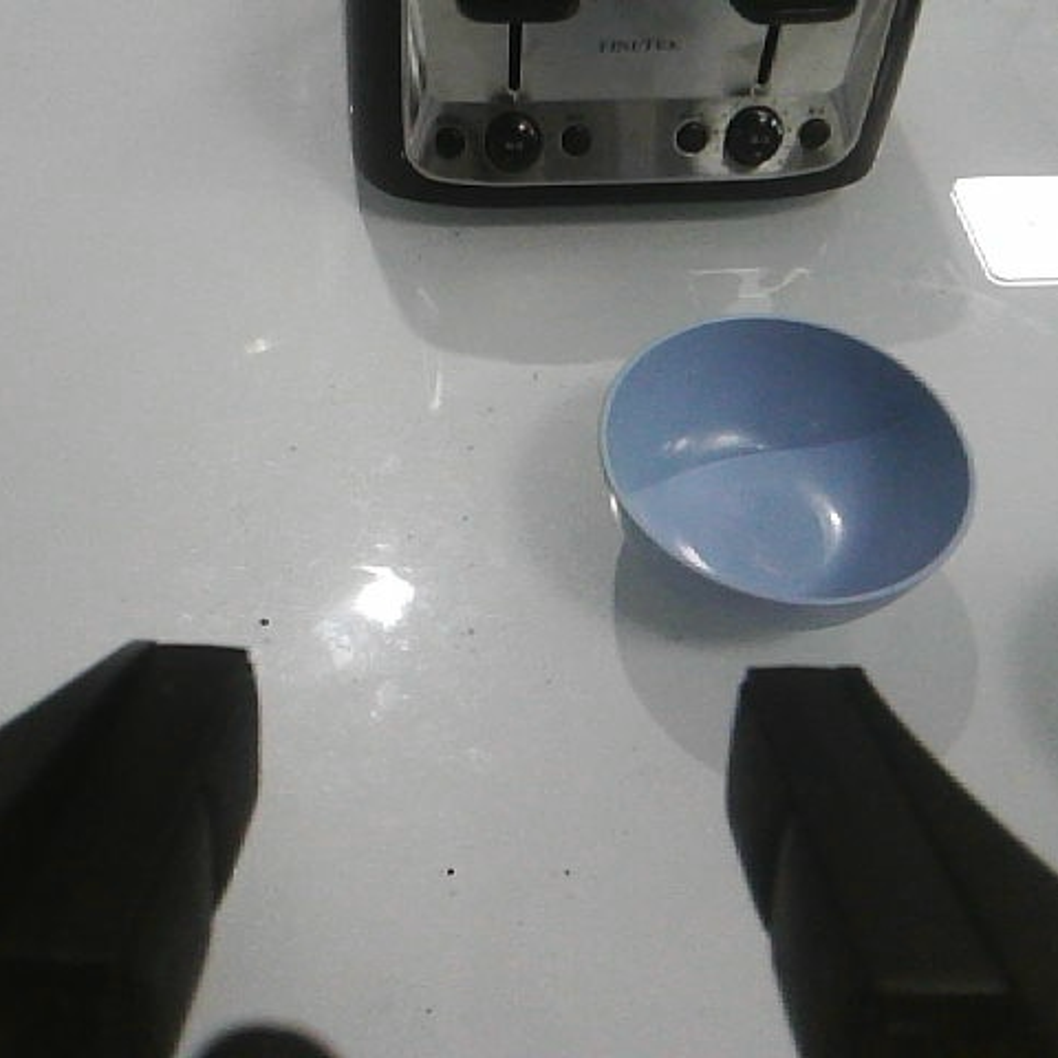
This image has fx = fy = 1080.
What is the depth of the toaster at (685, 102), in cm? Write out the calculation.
Physical size ≈ 25.7 cm
Opposite edges: (351, 102), (891, 102)
Size in pixels = 891 − 351 = 540 px
Depth = focal length × physical size / size in pixels = 1080 × 25.7 / 540 = 51.4 cm
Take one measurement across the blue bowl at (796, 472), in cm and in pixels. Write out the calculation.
Physical size ≈ 13.4 cm
Opposite edges: (608, 393), (961, 530)
Size in pixels = √((961 − 608)² + (530 − 393)²) = 379 px
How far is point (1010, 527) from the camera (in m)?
0.444
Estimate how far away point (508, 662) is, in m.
0.399
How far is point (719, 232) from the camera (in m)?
0.551
